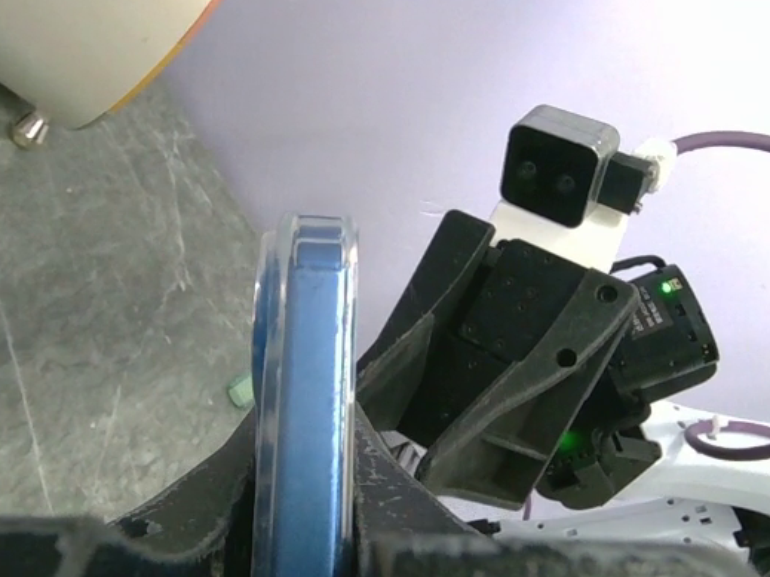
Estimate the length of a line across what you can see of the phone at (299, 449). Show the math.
Real span ≈ 1.1 cm
Endpoints: (256, 449), (352, 451)
Span in the image = √((352 − 256)² + (451 − 449)²) = 96 px
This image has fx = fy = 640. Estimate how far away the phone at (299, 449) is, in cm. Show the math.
Distance = focal length × real span / span in the image = 640 × 1.1 / 96 = 7.3 cm
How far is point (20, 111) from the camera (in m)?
0.54
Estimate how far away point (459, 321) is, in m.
0.27
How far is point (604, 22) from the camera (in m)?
0.67
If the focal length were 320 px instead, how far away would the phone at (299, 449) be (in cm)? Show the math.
Distance = focal length × real span / span in the image = 320 × 1.1 / 96 = 3.7 cm
